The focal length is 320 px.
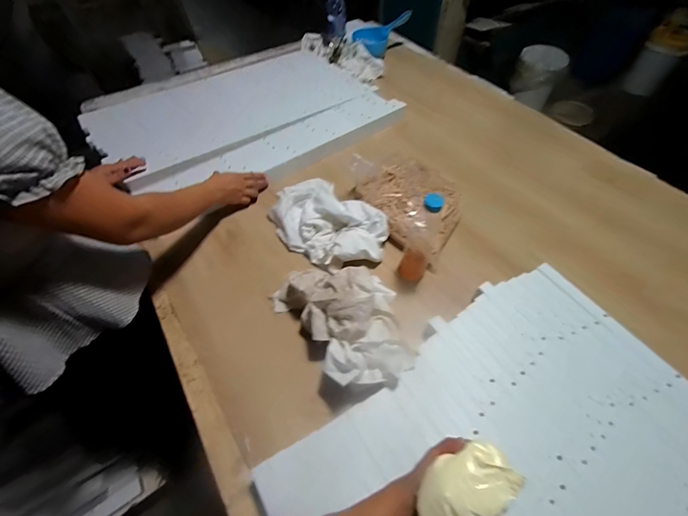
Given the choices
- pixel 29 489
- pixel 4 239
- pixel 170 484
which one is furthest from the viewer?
pixel 170 484

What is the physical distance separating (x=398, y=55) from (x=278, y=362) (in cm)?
119.9

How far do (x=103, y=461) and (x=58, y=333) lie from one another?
699 millimetres

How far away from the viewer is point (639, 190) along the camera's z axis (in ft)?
2.770

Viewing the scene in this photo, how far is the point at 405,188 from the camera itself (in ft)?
2.562

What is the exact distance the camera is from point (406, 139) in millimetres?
987

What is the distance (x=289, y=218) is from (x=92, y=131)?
2.163 feet

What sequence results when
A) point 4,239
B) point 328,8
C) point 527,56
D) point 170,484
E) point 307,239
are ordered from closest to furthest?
point 4,239 < point 307,239 < point 170,484 < point 328,8 < point 527,56

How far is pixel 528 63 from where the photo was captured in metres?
2.213

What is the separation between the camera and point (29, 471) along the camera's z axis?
912 mm

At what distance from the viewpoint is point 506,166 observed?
98.4cm

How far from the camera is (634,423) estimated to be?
47.9 centimetres

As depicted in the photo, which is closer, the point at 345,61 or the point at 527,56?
the point at 345,61

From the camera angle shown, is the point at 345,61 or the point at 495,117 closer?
the point at 495,117

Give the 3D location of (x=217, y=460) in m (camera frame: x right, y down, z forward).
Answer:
(-0.199, 0.320, 0.514)

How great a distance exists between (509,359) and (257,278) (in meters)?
0.511

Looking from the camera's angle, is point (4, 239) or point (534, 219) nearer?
point (4, 239)

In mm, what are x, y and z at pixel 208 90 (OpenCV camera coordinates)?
(-449, -558, 1095)

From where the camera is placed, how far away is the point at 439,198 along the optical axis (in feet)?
1.717

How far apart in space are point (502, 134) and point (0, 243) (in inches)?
45.93

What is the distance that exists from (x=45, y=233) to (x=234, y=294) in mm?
312

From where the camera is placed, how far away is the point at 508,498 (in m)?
0.354

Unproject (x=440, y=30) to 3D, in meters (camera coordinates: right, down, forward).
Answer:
(0.546, -1.279, 1.827)
